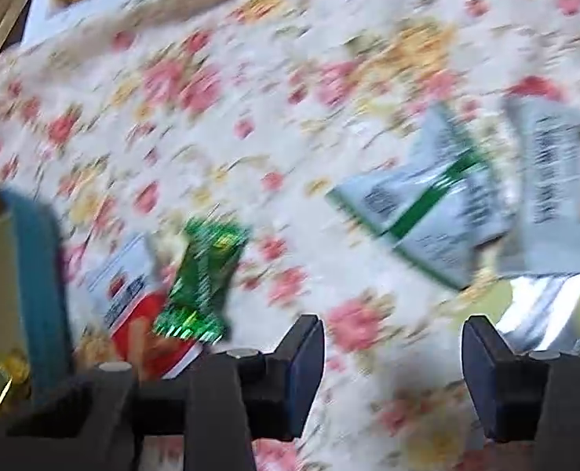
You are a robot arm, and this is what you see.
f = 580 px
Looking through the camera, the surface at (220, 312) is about 264 millimeters away.
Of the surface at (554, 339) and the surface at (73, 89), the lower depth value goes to the surface at (554, 339).
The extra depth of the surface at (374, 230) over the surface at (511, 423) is 131 millimeters.
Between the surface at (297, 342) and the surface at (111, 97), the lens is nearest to the surface at (297, 342).
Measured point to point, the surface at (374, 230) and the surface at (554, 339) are 79 millimeters apart.
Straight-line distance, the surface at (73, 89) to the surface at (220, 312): 178 millimeters.
